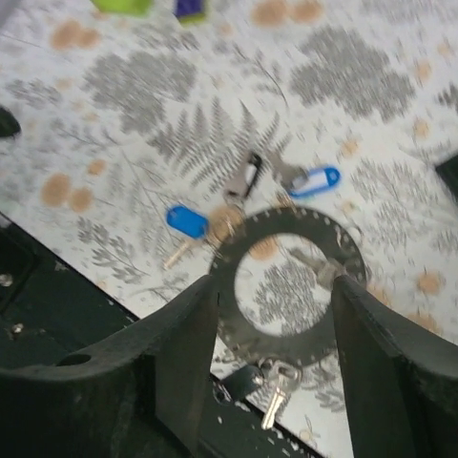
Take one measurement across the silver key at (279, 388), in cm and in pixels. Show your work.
Real size ~ 5.2 cm
Opposite edges: (263, 428), (289, 364)
Size in pixels = sqrt((289 - 263)**2 + (428 - 364)**2) = 69 px
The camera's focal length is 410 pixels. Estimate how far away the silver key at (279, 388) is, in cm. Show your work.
Distance = focal length * real size / size in pixels = 410 * 5.2 / 69 = 30.9 cm
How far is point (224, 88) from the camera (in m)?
0.427
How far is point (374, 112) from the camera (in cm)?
37.1
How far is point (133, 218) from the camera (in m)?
0.415
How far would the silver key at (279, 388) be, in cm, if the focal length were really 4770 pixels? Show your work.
Distance = focal length * real size / size in pixels = 4770 * 5.2 / 69 = 359.5 cm
